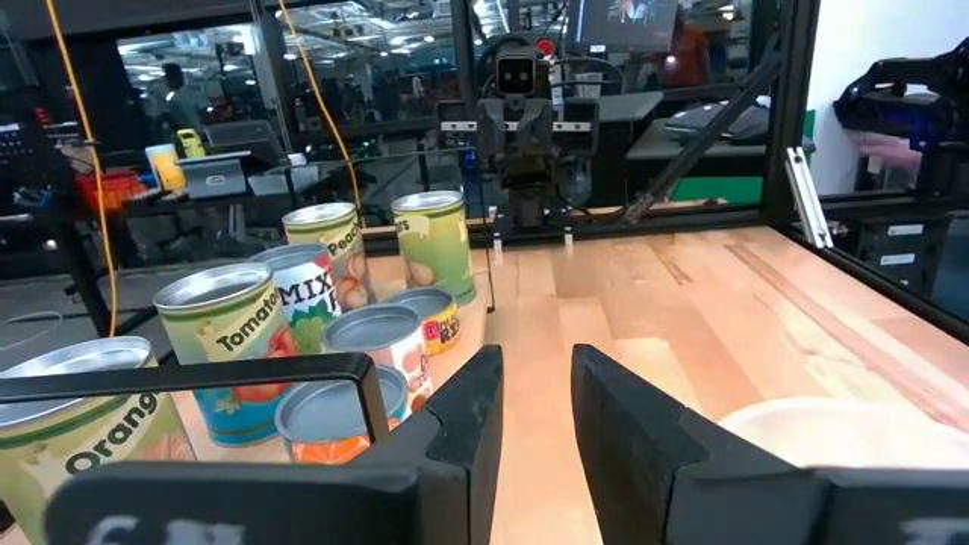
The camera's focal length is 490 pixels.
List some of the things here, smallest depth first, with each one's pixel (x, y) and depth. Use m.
1. tin can: [43, 444]; 0.188 m
2. tin can: [321, 423]; 0.225 m
3. tin can: [226, 312]; 0.272 m
4. tin can: [391, 335]; 0.310 m
5. tin can: [303, 280]; 0.364 m
6. tin can: [436, 308]; 0.387 m
7. tin can: [432, 230]; 0.424 m
8. tin can: [336, 226]; 0.432 m
9. red bin: [117, 186]; 1.950 m
10. monitor: [229, 133]; 2.369 m

